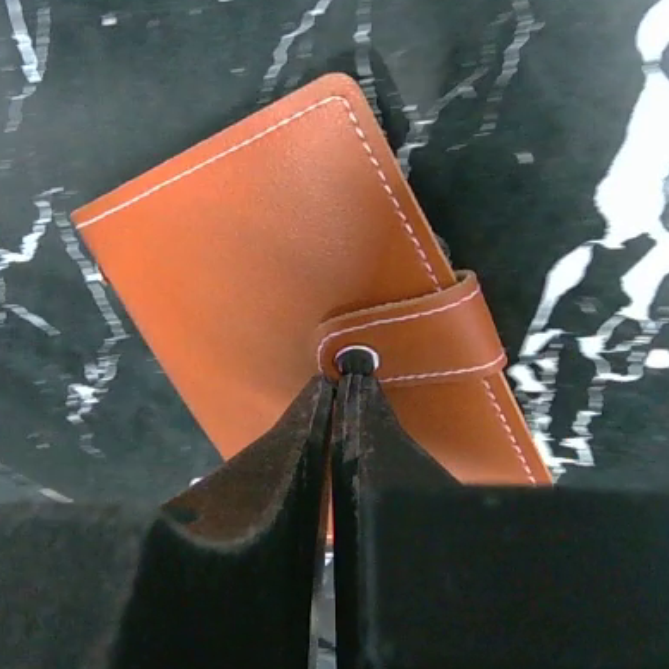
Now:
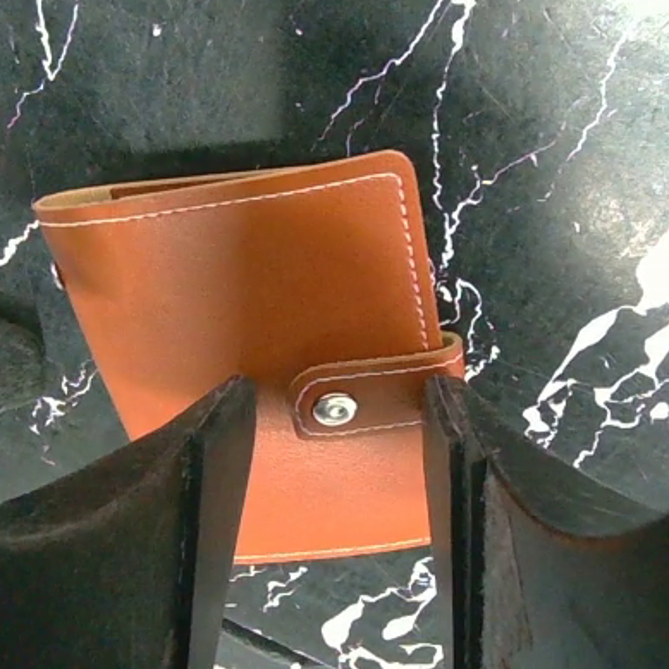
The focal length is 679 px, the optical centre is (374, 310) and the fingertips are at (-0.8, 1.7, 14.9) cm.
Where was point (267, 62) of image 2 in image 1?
[205, 33]
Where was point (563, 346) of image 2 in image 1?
[535, 293]
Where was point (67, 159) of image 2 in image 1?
[62, 153]
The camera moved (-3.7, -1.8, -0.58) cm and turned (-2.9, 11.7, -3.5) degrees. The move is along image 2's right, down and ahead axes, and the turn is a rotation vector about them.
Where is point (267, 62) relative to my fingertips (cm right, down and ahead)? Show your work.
In image 1: (205, 33)
Lens distortion: small
With the camera's turn undone = (205, 33) rotated by (2.9, -11.7, 3.5) degrees = (62, -46)
Parallax in x = 62 - 267 = -205 px
Pixels from centre = 62 - 374 = -312 px
Depth = (focal length · move right - pixels from centre · move ahead) / parallax = (679 · (-3.7) - (-312) · (-0.58)) / (-205) = (-2512.3 - 180.96) / (-205) = -2693.26 / (-205) = 13.1 cm
Right of the camera = (x - centre x) · depth / focal length = (267 - 374) · 13.1 / 679 = -2.1 cm
Down from the camera = (y - centre y) · depth / focal length = (62 - 310) · 13.1 / 679 = -4.8 cm
Offset = (right, down, depth) - fingertips = (-2.1, -4.8, 13.1) - (-0.8, 1.7, 14.9) = (-1.3, -6.5, -1.8) cm
Between the fingers? no
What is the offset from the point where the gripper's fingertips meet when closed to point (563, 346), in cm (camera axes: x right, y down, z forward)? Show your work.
In image 1: (535, 293)
Lens distortion: small
With the camera's turn undone = (535, 293) rotated by (2.9, -11.7, 3.5) degrees = (395, 265)
Parallax in x = 395 - 563 = -168 px
Pixels from centre = 395 - 374 = 21 px
Depth = (focal length · move right - pixels from centre · move ahead) / parallax = (679 · (-3.7) - 21 · (-0.58)) / (-168) = (-2512.3 - (-12.18)) / (-168) = -2500.12 / (-168) = 14.9 cm
Right of the camera = (x - centre x) · depth / focal length = (563 - 374) · 14.9 / 679 = 4.1 cm
Down from the camera = (y - centre y) · depth / focal length = (346 - 310) · 14.9 / 679 = 0.8 cm
Offset = (right, down, depth) - fingertips = (4.1, 0.8, 14.9) - (-0.8, 1.7, 14.9) = (4.9, -0.9, 0.0) cm
Between the fingers? maybe
